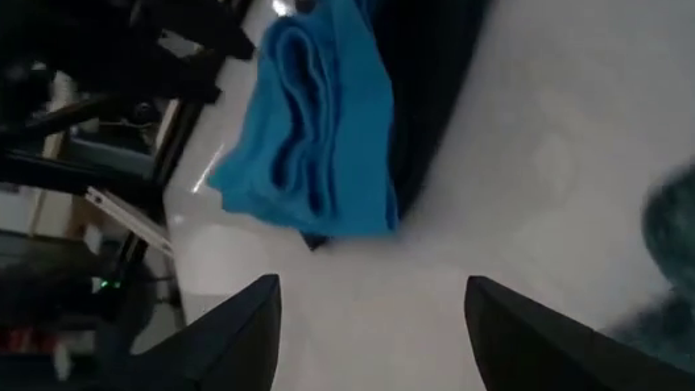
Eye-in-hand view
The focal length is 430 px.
Straight-line distance, the blue garment at (319, 120) to pixel (34, 169): 0.462 meters.
Along the camera's viewing axis, pixel (513, 292) is 0.090 meters out.
Pixel (335, 348) and pixel (133, 175) sit about 0.482 meters from each other.
Relative to the camera, pixel (335, 348) sits at a depth of 0.284 meters.
The depth at the blue garment at (319, 120) is 0.270 meters.
From pixel (115, 278) to pixel (513, 292) it is 0.754 meters.
The distance from the camera to pixel (115, 278) is 0.700 meters.
The distance separating pixel (656, 49) and pixel (154, 375) is roughly 0.212 meters.
